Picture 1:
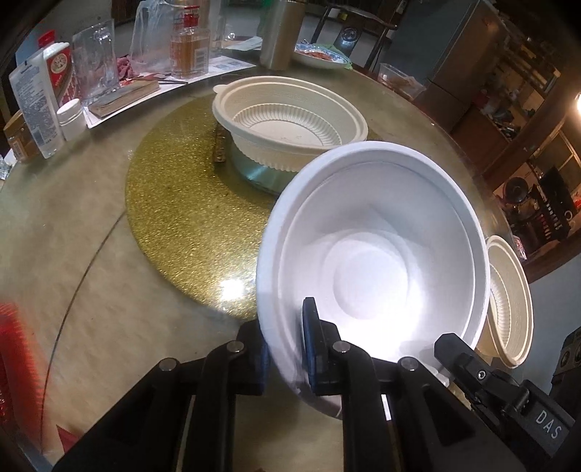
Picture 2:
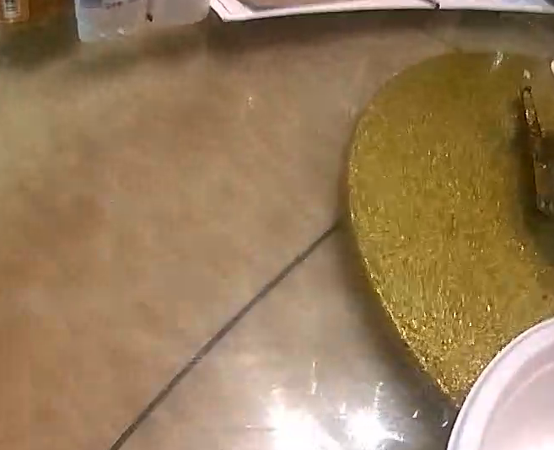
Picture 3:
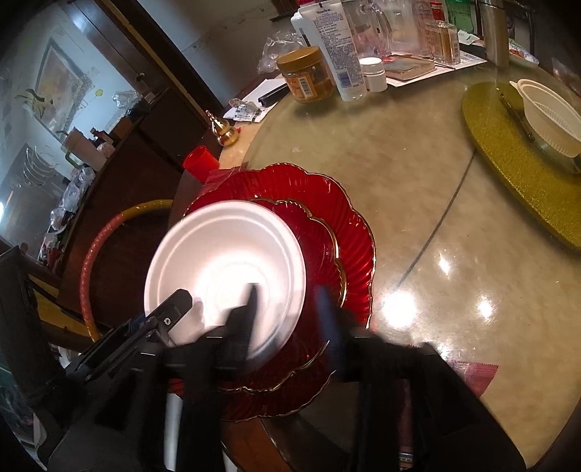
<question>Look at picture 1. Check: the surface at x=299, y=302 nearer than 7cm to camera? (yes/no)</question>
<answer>no</answer>
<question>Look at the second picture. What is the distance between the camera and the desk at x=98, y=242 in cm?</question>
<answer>23cm</answer>
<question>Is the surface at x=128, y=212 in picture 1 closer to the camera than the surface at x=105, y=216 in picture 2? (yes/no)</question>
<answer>yes</answer>
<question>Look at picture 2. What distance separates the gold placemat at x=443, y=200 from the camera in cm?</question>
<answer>23cm</answer>
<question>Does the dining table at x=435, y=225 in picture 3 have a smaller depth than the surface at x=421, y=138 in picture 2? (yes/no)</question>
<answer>yes</answer>
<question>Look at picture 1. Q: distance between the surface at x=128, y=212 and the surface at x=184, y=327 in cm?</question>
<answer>10cm</answer>
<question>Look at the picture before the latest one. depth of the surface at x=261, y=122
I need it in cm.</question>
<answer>28cm</answer>
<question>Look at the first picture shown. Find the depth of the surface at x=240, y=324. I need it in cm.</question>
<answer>16cm</answer>
